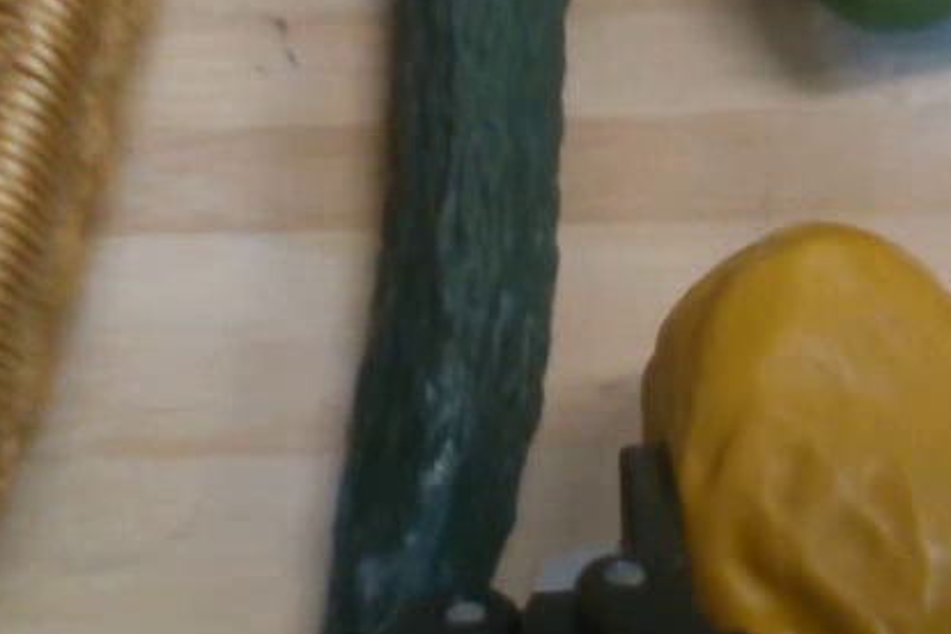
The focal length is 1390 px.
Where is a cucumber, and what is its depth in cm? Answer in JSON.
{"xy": [446, 410], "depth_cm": 24.8}
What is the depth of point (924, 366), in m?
0.171
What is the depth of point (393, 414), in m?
0.253
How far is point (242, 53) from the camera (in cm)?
30.4
